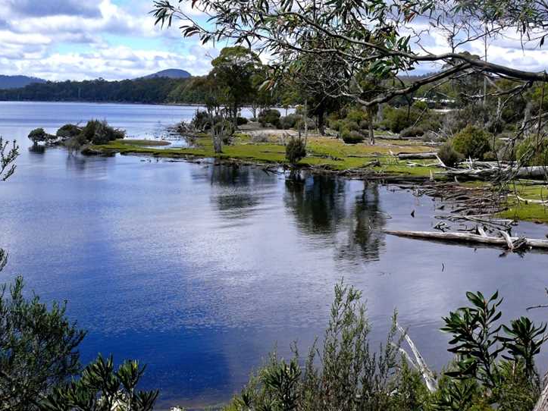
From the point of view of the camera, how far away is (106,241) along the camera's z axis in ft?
81.9

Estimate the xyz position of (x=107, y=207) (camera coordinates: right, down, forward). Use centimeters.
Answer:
(-823, 9, 3264)

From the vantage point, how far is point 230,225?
92.5 feet

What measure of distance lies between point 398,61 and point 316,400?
3769 millimetres

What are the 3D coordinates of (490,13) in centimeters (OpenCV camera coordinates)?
(286, -254, 881)

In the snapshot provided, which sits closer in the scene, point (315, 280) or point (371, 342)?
point (371, 342)

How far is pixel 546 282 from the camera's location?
62.9 feet

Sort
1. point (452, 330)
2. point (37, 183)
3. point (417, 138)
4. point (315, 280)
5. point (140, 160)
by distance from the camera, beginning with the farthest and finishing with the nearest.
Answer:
point (417, 138) > point (140, 160) > point (37, 183) > point (315, 280) > point (452, 330)

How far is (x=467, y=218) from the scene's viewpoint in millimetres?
27435

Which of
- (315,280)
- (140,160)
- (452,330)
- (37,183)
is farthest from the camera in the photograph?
(140,160)

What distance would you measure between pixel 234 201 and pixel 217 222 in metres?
5.85

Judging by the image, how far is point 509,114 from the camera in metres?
55.0

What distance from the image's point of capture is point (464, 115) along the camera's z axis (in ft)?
205

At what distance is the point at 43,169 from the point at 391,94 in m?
46.3

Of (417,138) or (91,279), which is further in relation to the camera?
(417,138)

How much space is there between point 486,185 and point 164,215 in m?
16.6

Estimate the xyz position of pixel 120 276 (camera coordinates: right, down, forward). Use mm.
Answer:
(-4632, 2133, 19909)

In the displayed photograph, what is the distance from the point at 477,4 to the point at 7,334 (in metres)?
7.53

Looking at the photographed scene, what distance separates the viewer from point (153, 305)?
1710cm

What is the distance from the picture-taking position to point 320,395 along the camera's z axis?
23.7 ft

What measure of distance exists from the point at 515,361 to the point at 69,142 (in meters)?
67.3

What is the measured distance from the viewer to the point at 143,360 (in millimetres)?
13622
